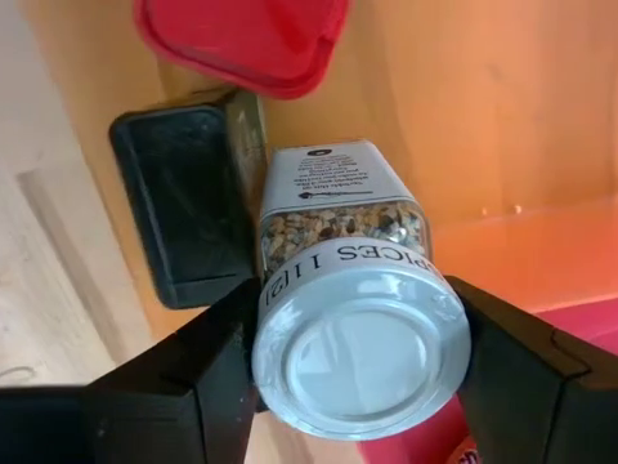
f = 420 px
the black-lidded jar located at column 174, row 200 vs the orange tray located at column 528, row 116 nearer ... The black-lidded jar.
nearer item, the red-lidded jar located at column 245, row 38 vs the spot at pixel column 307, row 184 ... The red-lidded jar located at column 245, row 38.
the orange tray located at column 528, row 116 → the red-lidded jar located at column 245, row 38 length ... 0.15 meters.
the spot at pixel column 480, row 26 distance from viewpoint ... 0.17 meters.
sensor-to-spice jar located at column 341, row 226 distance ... 0.10 meters.
